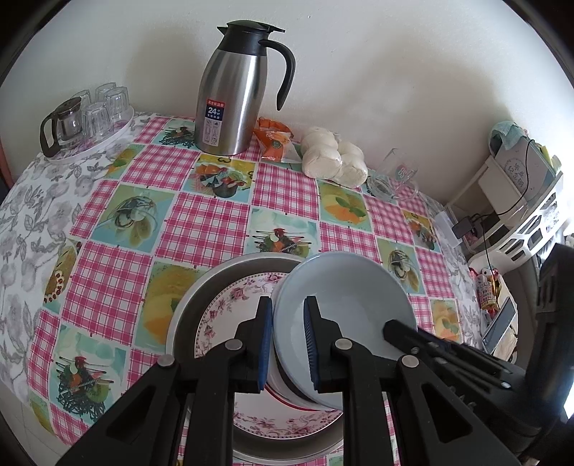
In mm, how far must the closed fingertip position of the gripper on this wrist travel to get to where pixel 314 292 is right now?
29

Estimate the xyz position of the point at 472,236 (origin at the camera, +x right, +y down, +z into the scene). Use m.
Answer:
(0.744, -0.042, 0.645)

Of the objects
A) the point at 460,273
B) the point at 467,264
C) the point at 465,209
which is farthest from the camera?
the point at 465,209

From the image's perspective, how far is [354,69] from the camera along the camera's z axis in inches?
14.75

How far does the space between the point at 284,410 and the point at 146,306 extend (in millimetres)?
200

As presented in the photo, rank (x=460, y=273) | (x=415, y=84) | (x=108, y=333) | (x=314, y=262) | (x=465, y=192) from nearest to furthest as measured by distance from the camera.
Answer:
(x=314, y=262), (x=108, y=333), (x=415, y=84), (x=460, y=273), (x=465, y=192)

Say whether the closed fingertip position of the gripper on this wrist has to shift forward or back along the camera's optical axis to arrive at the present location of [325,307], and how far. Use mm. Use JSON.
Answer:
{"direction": "forward", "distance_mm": 27}

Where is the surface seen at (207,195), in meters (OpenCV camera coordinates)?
(-0.130, -0.085, 0.341)

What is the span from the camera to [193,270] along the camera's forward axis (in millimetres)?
270

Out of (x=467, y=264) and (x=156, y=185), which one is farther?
(x=467, y=264)

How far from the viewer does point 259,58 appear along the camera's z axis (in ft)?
0.888

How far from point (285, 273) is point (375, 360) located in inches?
7.19

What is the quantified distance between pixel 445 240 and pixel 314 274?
1.929ft

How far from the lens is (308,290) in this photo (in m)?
0.148

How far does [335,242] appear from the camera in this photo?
0.374 meters

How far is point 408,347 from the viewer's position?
0.126 m

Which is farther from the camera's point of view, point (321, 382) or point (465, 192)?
point (465, 192)

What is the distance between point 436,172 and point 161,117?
85.3 centimetres

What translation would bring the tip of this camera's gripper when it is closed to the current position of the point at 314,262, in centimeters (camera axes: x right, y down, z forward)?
(1.8, -2.5, 1.0)

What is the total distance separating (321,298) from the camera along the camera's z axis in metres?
0.156

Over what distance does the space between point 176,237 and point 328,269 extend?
0.762 feet

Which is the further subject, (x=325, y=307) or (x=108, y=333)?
(x=108, y=333)

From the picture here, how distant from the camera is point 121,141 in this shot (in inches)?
13.65

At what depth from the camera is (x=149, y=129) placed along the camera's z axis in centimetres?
38.7

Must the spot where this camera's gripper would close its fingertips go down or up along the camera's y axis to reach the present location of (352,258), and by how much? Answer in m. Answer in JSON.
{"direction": "up", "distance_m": 0.027}

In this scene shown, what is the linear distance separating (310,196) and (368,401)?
391mm

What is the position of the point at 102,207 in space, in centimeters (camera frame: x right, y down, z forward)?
(-29.9, -6.4, 26.2)
